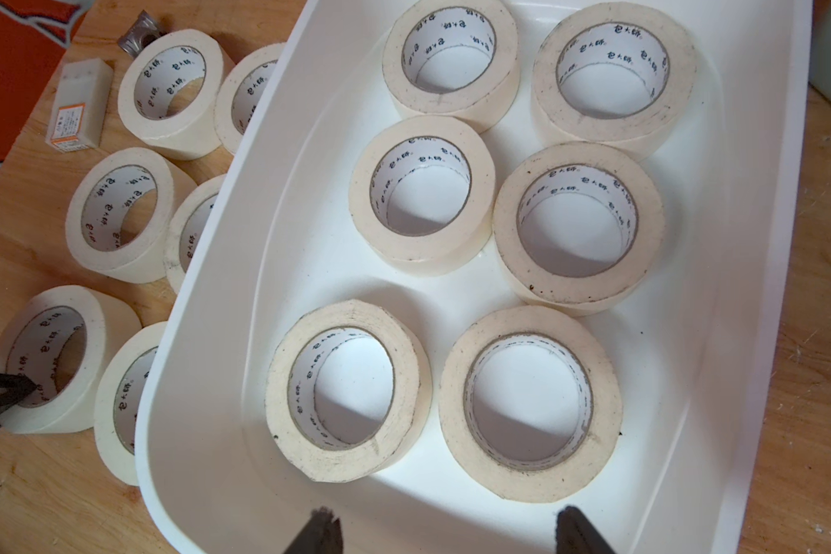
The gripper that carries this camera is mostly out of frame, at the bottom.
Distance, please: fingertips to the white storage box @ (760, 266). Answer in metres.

My estimate: 0.203 m.

